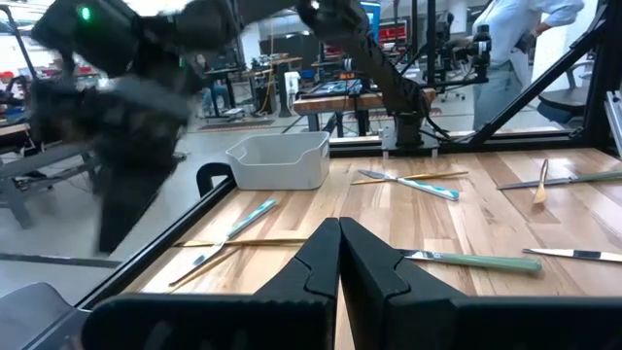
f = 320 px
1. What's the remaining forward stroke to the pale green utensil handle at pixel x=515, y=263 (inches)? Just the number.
7.3
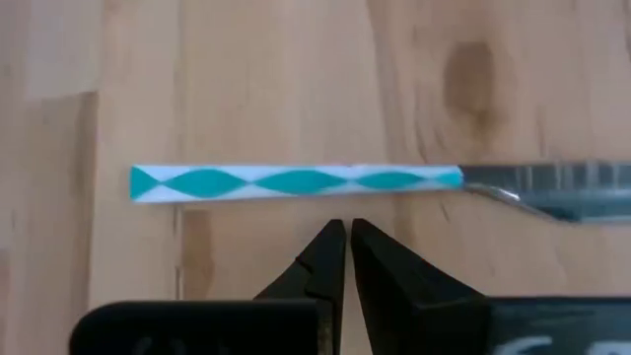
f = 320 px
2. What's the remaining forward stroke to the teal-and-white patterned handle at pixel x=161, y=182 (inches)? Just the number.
0.8
